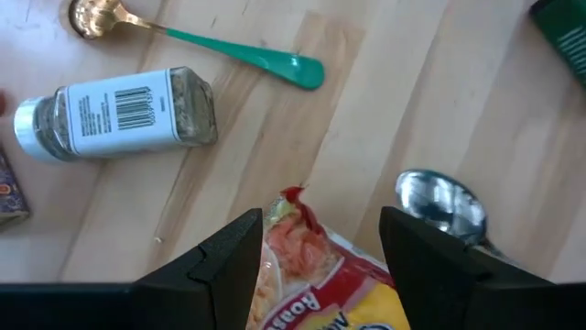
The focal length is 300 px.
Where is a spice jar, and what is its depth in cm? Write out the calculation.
Position in the image: (143, 111)
Endpoints: (109, 79), (118, 154)
Size in pixels = √((118 - 109)² + (154 - 79)²) = 76 px
Actual size ≈ 4.3 cm
Distance = focal length × actual size / size in pixels = 300 × 4.3 / 76 = 17.0 cm
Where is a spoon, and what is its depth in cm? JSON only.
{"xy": [94, 15], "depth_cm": 19.3}
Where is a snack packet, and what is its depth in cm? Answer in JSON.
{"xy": [324, 289], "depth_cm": 15.2}
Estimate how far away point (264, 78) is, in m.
0.201
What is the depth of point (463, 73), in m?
0.193
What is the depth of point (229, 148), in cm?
20.3
